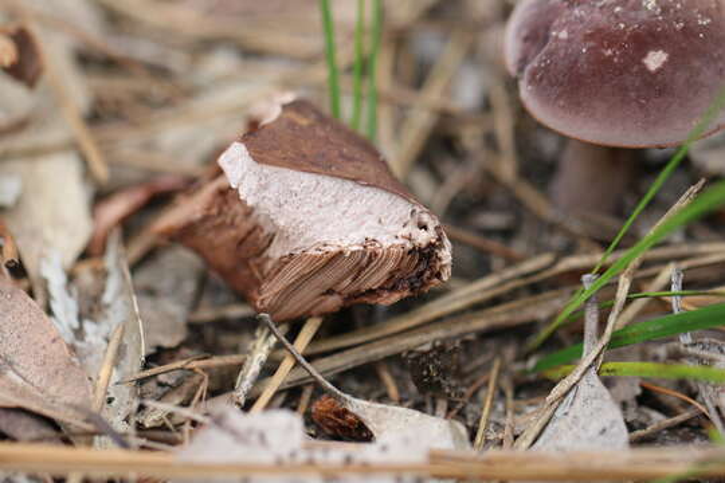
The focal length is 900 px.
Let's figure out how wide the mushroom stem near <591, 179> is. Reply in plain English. Approximately 0.8 inches.
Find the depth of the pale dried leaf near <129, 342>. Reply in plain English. The depth is 6.9 inches.
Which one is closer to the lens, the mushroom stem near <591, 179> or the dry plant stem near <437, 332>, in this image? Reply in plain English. That would be the dry plant stem.
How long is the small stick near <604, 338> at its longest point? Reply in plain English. 2.3 inches.
